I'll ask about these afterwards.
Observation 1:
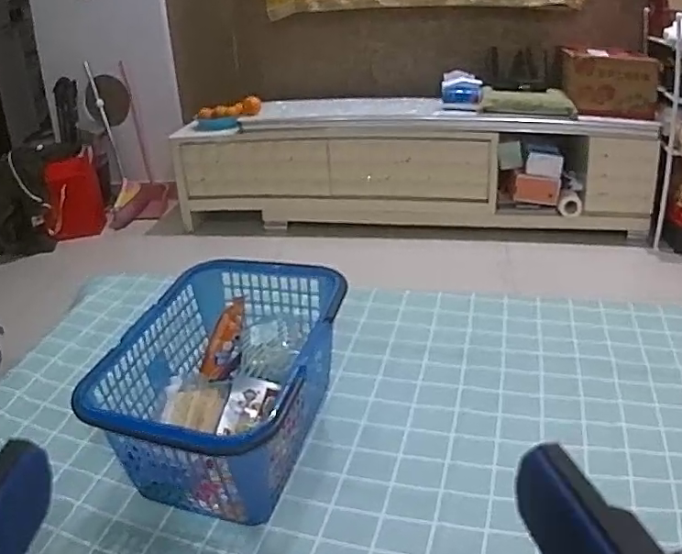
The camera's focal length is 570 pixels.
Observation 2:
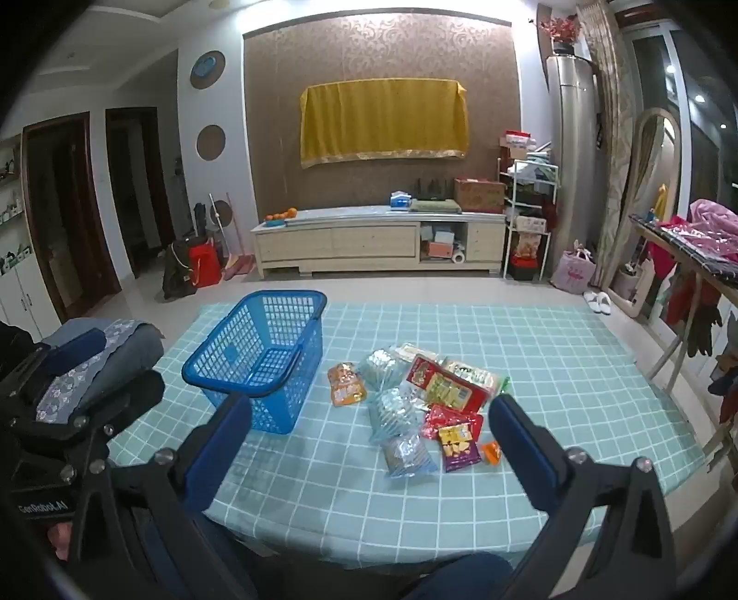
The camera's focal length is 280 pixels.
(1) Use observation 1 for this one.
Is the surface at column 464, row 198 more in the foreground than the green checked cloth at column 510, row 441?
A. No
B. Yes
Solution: A
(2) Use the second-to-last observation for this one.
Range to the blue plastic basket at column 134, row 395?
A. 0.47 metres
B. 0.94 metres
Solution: A
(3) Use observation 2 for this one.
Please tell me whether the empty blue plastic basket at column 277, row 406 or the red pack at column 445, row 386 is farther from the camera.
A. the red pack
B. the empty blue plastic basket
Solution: A
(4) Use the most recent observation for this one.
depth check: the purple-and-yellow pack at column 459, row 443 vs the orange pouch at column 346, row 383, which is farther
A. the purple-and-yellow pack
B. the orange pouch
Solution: B
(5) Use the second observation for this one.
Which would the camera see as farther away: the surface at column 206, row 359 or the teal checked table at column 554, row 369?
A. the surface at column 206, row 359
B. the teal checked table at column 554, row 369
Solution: B
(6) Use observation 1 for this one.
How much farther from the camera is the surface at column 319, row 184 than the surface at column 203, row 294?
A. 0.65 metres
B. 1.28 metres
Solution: B
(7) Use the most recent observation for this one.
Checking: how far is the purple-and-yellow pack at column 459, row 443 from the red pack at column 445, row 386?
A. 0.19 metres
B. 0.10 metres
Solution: B
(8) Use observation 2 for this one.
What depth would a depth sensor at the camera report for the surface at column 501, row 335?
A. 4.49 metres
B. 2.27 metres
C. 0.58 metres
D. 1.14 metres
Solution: C
